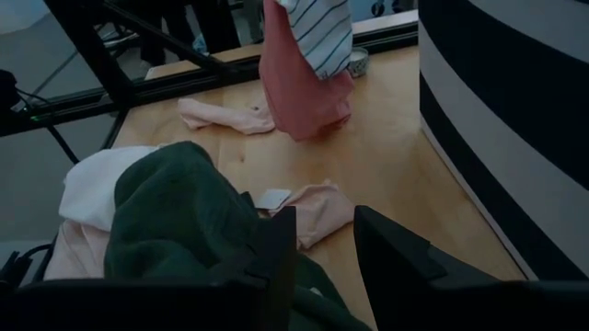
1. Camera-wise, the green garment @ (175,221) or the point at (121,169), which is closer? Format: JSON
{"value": "green garment @ (175,221)"}
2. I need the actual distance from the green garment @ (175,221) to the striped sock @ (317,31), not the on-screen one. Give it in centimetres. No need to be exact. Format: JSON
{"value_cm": 24}
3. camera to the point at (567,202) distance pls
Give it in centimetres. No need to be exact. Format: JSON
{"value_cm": 17}
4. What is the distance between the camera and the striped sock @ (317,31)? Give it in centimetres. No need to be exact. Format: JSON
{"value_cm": 33}
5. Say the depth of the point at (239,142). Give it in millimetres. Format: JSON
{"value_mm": 488}
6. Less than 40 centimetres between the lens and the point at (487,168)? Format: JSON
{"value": true}
